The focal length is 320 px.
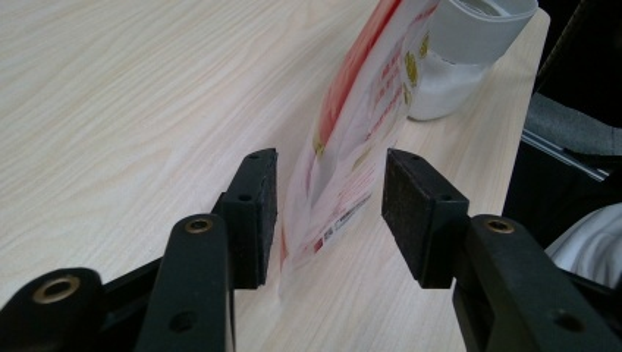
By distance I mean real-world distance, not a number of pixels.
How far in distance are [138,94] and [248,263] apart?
0.227 meters

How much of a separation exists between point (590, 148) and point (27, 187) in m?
1.652

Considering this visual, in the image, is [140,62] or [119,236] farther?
[140,62]

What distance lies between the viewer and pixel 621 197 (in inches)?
14.83

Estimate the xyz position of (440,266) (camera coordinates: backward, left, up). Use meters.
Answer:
(-0.081, -0.033, -0.023)

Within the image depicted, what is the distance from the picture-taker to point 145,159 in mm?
224

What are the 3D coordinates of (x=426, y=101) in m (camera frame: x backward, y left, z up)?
(-0.272, -0.099, 0.064)

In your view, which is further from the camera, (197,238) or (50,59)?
(50,59)

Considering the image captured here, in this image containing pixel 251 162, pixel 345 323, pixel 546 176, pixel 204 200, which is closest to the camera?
pixel 251 162

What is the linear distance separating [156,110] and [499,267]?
10.00 inches

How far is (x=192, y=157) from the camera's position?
23.1 cm

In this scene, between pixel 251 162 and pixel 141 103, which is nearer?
pixel 251 162

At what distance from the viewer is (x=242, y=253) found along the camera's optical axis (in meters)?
0.082

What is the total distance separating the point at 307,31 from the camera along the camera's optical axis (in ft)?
1.102

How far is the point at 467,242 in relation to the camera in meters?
0.074

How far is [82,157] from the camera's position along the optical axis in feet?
0.711

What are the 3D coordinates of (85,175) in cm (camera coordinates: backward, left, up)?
(-21.0, 15.0, 0.1)

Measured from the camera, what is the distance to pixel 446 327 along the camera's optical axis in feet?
0.655

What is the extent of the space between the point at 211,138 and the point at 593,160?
1490 millimetres

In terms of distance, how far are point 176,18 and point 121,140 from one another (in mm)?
153

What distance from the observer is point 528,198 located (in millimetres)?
359

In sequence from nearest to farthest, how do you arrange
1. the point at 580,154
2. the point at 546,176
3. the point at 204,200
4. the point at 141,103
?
the point at 204,200
the point at 141,103
the point at 546,176
the point at 580,154

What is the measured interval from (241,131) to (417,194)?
0.192m
